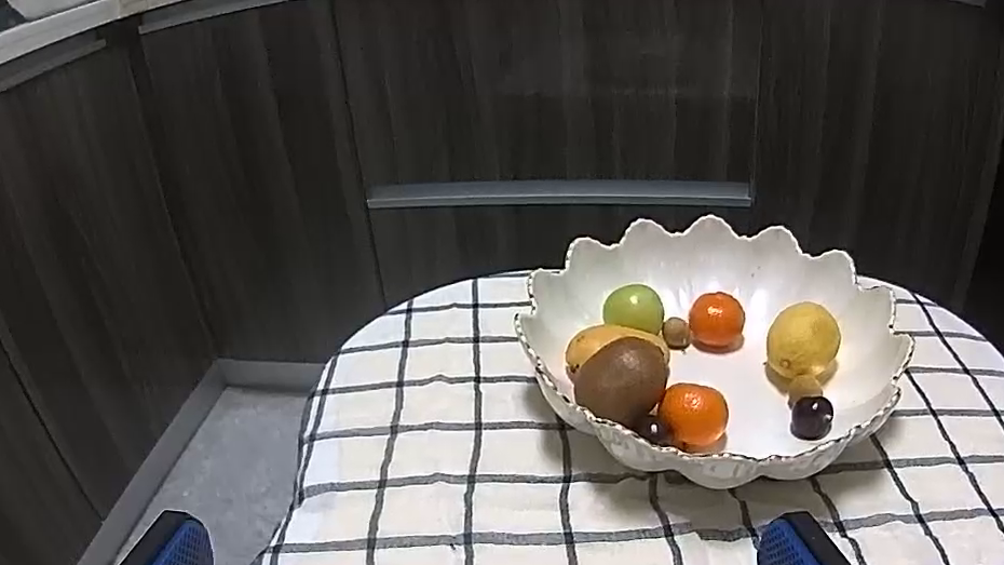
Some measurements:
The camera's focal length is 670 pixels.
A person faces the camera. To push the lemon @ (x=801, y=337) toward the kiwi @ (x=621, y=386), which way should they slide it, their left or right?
right
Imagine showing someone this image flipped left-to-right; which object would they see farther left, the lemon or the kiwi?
the lemon
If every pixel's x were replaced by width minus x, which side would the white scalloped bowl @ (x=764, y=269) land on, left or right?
left
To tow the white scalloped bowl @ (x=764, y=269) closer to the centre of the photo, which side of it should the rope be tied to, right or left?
left
